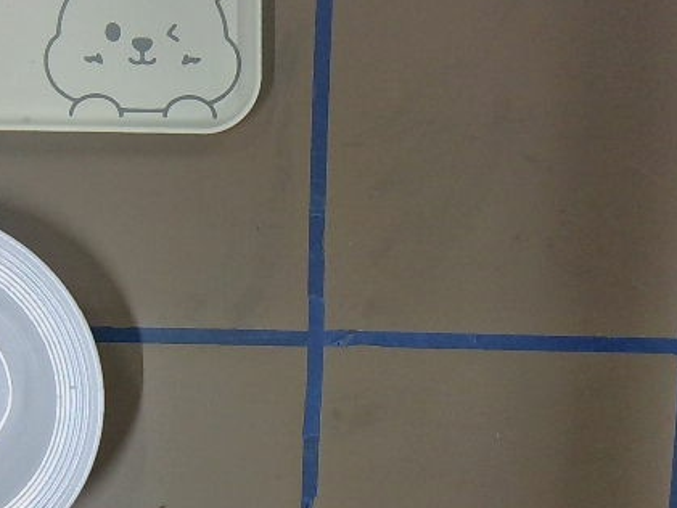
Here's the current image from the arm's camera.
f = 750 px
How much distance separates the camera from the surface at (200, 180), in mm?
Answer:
Maybe 457 mm.
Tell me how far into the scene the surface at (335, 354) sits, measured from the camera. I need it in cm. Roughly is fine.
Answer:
Its depth is about 47 cm.
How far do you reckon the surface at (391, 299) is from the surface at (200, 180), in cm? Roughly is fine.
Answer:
That's roughly 14 cm.
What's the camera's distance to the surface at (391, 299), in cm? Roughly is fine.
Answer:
Maybe 47 cm.
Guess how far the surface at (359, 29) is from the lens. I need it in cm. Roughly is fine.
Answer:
About 46 cm.
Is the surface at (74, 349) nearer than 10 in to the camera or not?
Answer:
No
